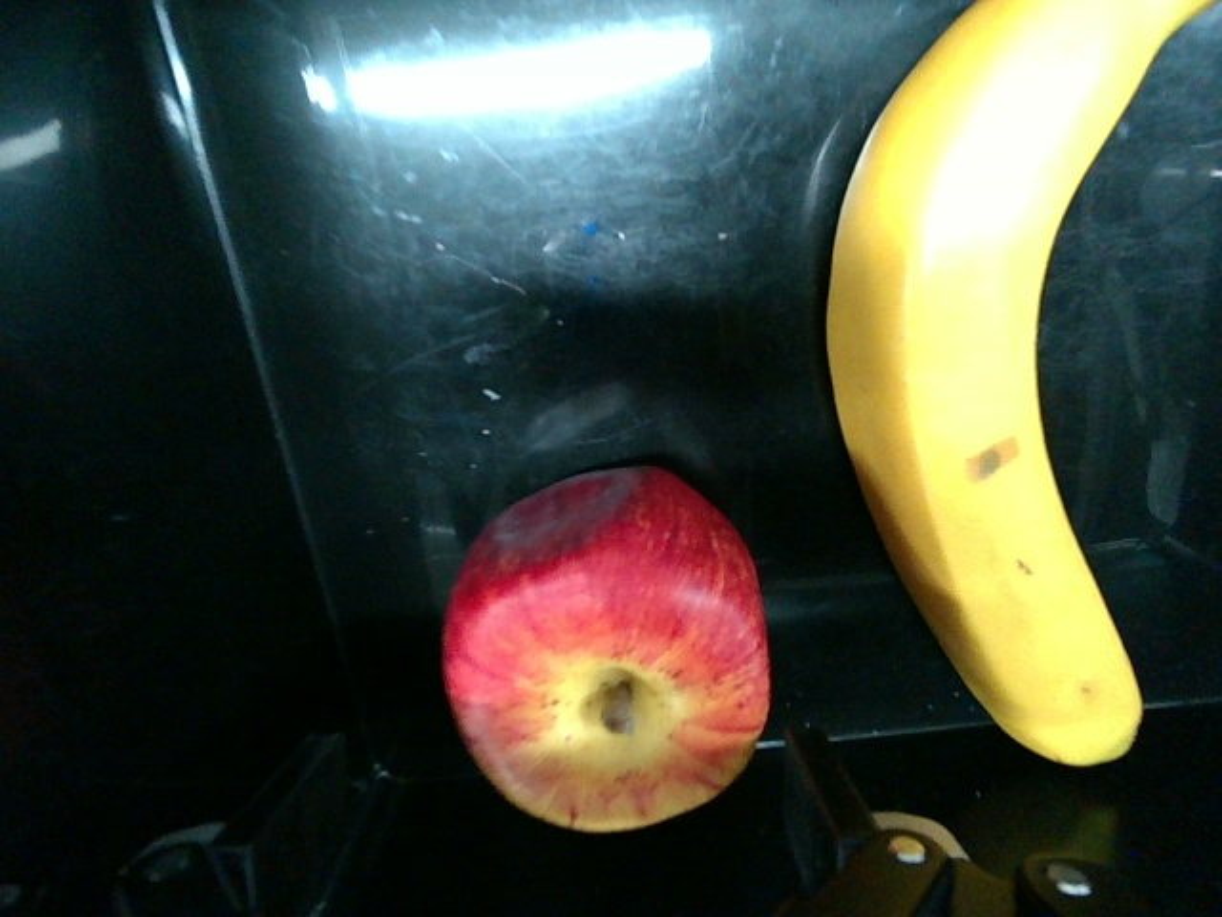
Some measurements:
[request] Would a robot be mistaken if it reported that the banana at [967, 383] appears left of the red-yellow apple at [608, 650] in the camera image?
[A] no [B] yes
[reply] B
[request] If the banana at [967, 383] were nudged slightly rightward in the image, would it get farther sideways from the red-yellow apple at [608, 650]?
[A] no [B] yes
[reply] B
